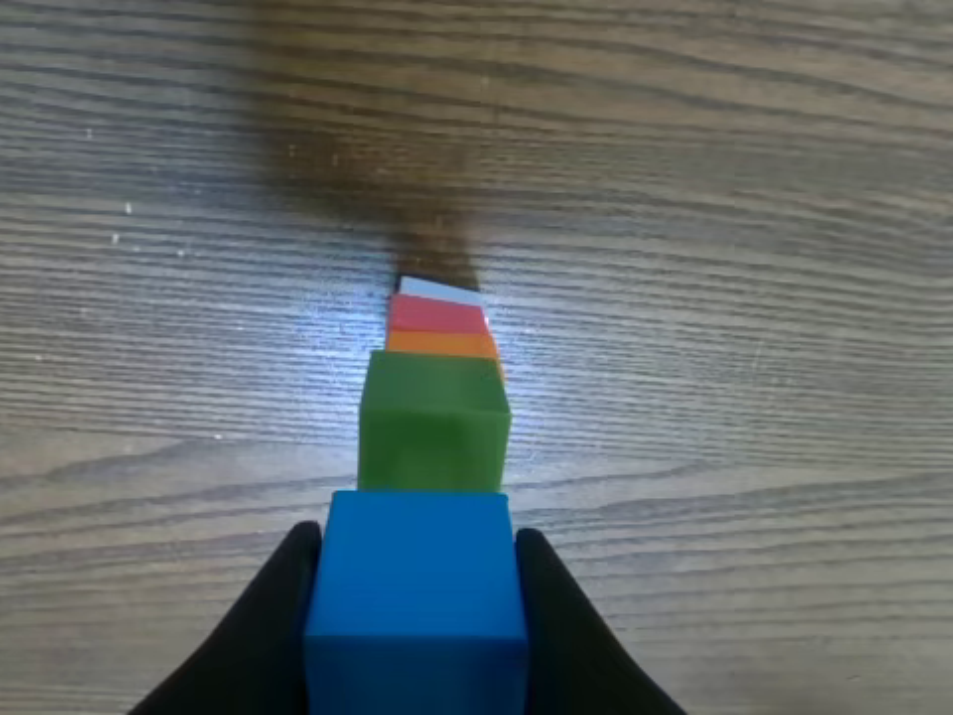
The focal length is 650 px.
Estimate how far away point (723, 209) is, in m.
0.201
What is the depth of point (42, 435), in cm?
22.9
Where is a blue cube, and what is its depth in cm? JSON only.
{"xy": [413, 638], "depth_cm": 7.2}
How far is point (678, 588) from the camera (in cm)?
25.4
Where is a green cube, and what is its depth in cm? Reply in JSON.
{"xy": [431, 406], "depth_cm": 11.2}
